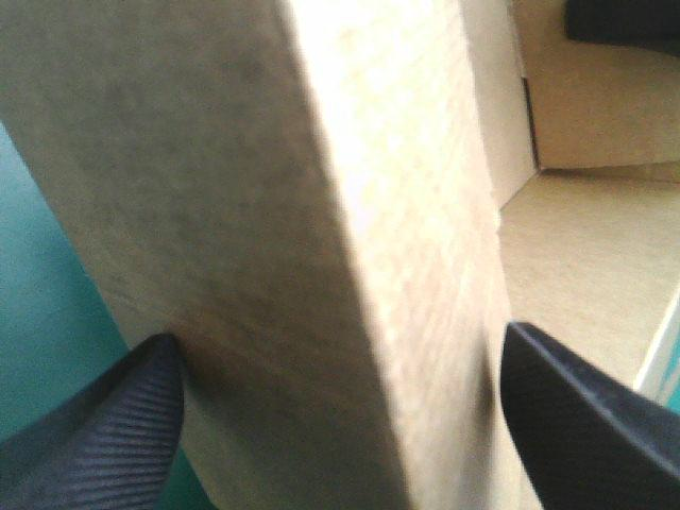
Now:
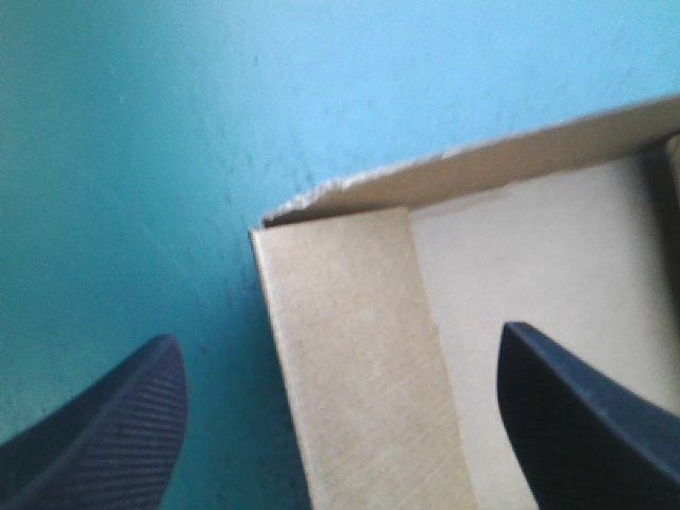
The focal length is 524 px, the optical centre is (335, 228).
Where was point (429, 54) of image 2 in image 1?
out of view
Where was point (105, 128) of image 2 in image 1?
out of view
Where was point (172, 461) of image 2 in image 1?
on the gripper
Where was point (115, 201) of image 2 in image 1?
out of view
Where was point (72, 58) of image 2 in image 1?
out of view
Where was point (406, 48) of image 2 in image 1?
out of view
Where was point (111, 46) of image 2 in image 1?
out of view
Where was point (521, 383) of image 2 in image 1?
on the gripper
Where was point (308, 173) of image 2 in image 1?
out of view
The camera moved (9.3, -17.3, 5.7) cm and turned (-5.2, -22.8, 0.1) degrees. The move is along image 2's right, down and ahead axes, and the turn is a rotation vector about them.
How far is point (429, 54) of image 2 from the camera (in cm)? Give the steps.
Same point in image 1: out of view, so can't triangulate
Depth by eye ≈ 27.4 cm
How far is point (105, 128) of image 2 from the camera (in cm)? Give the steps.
Same point in image 1: out of view, so can't triangulate
Depth by eye ≈ 25.8 cm
